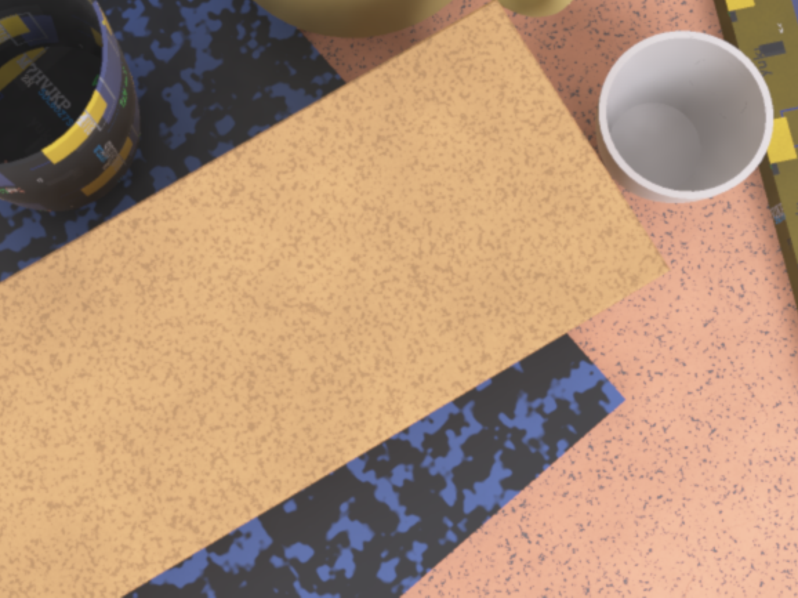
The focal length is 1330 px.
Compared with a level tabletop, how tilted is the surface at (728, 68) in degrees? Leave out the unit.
83

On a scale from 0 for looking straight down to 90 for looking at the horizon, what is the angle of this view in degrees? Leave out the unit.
7

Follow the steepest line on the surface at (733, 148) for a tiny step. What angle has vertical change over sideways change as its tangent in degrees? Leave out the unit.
78

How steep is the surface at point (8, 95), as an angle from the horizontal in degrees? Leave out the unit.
0

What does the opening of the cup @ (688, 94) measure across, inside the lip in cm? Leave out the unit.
4.6

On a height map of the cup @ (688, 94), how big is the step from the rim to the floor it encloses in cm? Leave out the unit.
4.2

